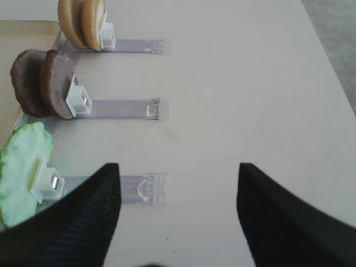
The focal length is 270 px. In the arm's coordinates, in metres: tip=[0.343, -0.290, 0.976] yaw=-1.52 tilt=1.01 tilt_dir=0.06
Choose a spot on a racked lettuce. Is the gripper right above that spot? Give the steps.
Racked lettuce: pixel (23, 170)
Going straight down, the gripper lands at: (180, 263)
Error right in the image: about -0.156 m
Error up in the image: about 0.073 m
Image right, in the arm's axes = (cos(yaw), sin(yaw)) = (cos(-1.52), sin(-1.52)) = (0.051, -0.999)
Image up, in the arm's axes = (-sin(yaw), cos(yaw)) = (0.999, 0.051)
Move = error right * image right + error up * image up = -0.156 * (0.051, -0.999) + 0.073 * (0.999, 0.051) = (0.065, 0.160) m
New position = tip + move = (0.343, -0.290) + (0.065, 0.160) = (0.408, -0.130) m
Length of the move = sqrt(0.065^2 + 0.160^2) = 0.173 m
Lined up (within 0.02 m)? 0.173 >= 0.02, so no
